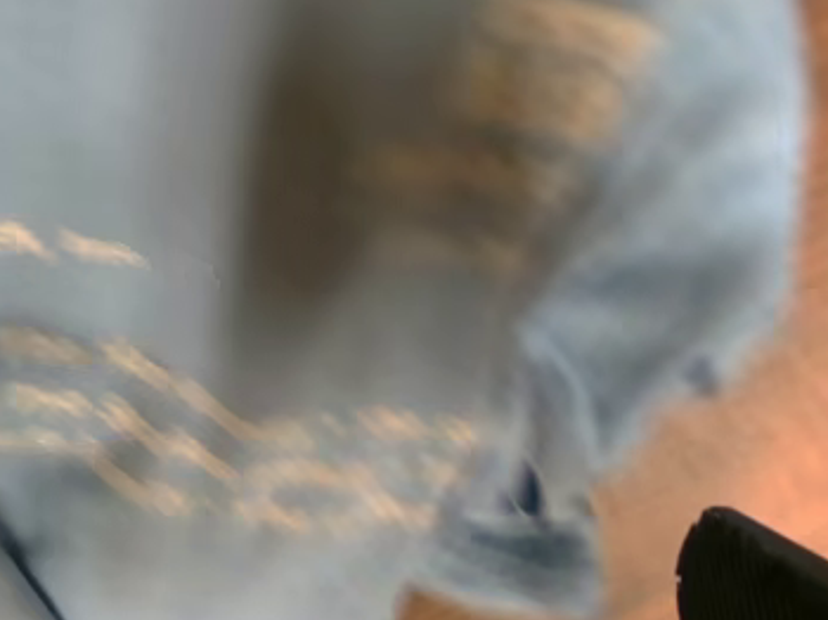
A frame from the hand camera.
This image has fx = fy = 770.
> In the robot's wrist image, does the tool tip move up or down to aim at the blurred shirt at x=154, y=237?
up
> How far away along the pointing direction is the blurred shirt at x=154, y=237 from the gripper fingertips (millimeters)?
64
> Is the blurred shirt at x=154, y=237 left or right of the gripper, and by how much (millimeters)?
left by 31
